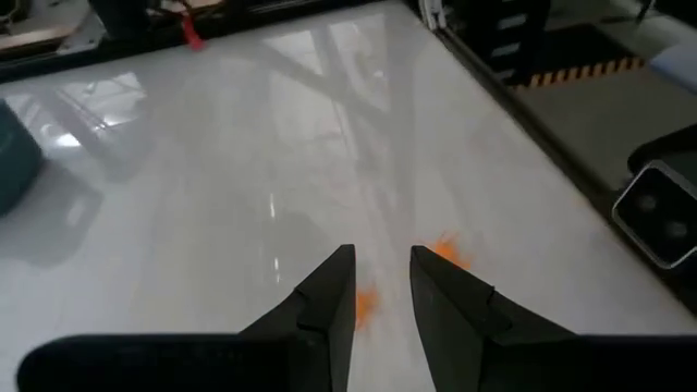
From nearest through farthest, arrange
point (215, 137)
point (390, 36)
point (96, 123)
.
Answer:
point (215, 137), point (96, 123), point (390, 36)

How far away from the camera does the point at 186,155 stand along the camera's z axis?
0.299 metres

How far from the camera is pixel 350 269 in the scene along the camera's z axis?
8.7cm

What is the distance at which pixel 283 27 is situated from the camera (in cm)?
44.4

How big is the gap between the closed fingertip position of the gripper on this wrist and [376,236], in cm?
11.2

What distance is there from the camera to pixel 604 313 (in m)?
0.175

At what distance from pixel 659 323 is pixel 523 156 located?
0.127 metres

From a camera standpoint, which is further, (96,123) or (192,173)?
(96,123)

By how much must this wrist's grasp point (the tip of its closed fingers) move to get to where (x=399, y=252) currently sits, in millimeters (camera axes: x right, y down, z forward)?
(18, 13, 103)

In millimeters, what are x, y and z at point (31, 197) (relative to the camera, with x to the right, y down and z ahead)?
(-263, -1, 286)

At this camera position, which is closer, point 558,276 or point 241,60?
point 558,276

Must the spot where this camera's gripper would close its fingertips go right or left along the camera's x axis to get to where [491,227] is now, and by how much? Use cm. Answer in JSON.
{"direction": "right", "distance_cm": 7.6}

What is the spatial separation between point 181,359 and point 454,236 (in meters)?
0.197

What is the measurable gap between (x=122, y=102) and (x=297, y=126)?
208 millimetres

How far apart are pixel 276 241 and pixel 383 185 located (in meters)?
0.083

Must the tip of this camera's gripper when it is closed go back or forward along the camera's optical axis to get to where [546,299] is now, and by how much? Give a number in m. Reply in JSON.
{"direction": "forward", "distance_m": 0.073}

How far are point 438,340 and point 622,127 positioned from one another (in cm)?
171.4

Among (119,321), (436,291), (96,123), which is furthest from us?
(96,123)

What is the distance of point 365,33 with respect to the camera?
1.341ft

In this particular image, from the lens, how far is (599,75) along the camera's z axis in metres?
1.628

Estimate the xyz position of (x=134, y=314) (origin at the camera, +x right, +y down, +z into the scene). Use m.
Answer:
(-0.128, 0.068, 0.206)

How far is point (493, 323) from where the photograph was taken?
2.43 inches

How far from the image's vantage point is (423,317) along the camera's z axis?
91 mm

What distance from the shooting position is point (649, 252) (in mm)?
183

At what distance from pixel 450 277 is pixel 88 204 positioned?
299 millimetres

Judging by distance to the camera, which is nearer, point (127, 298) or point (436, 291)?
point (436, 291)

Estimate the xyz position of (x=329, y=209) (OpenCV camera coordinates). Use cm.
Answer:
(-1.5, 0.7, 24.0)
